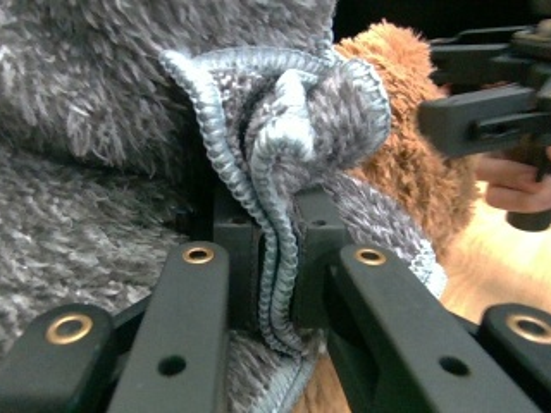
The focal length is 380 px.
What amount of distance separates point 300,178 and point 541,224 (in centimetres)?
21.4

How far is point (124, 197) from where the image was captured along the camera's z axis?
0.099 metres

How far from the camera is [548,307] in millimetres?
278

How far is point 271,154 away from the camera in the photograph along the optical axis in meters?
0.080

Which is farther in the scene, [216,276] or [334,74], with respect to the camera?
[334,74]

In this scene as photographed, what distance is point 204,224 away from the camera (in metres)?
0.100

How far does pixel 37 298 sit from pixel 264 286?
5.4cm

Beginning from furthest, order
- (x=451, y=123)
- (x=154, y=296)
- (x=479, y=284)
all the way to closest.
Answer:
1. (x=479, y=284)
2. (x=451, y=123)
3. (x=154, y=296)

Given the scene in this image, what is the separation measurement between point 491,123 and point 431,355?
14.7 cm

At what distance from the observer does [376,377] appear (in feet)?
0.228

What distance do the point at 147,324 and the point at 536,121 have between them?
0.593 ft

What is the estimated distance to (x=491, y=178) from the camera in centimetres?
23.2

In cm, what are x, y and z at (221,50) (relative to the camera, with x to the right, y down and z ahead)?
(-1.4, -4.1, 9.7)

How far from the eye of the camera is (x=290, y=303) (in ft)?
0.297

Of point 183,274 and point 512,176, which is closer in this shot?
point 183,274

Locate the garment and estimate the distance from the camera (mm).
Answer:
(279, 172), 88 mm

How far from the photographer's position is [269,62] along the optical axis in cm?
9.3

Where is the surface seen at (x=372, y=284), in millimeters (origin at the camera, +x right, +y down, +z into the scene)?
(17, 14, 68)
